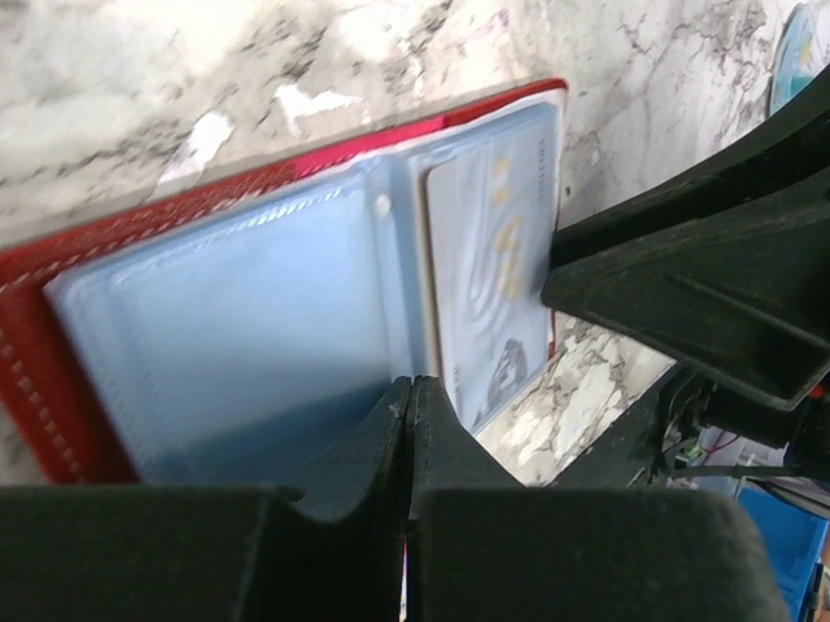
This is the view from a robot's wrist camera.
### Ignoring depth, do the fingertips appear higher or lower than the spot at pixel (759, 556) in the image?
Higher.

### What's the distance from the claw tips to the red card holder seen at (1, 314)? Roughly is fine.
9 centimetres.

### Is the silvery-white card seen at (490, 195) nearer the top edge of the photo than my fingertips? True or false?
True.

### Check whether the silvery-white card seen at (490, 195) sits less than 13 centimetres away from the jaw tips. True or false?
True.

